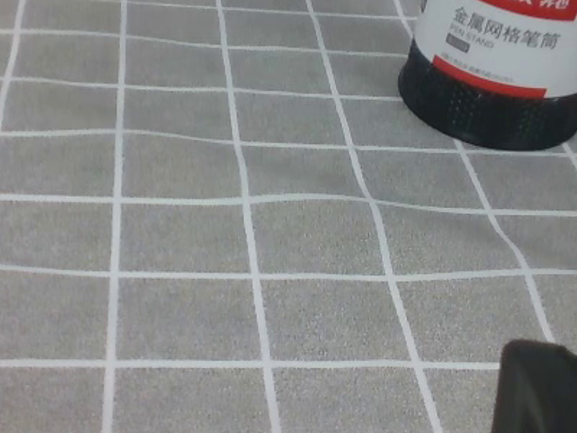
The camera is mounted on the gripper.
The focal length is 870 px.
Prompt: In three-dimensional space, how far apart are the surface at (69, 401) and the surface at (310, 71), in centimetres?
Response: ~20.7 centimetres

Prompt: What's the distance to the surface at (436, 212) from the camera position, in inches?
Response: ~13.0 inches

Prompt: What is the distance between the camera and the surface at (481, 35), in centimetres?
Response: ~34.5 centimetres

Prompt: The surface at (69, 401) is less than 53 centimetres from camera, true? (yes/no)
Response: yes

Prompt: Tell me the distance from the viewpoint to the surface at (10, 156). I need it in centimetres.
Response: ~33.9 centimetres

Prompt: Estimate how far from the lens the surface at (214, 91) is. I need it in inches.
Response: ~15.2 inches

